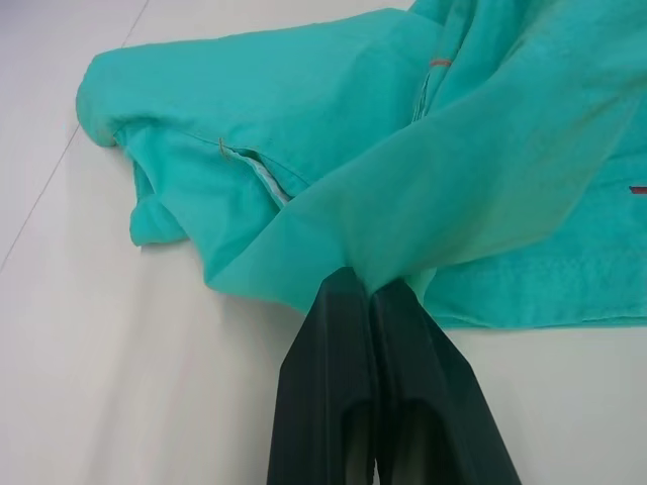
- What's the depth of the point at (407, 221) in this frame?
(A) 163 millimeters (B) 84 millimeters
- B
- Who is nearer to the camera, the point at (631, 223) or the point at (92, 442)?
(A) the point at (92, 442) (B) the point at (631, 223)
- B
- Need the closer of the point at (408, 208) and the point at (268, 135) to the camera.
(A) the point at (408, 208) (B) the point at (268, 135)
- A
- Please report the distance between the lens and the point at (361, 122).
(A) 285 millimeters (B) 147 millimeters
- B
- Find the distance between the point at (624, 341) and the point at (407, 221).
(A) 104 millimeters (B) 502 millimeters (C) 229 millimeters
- A
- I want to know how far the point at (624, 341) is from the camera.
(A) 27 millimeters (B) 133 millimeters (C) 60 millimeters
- B
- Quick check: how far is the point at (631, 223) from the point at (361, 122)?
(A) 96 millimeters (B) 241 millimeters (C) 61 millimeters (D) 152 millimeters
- A
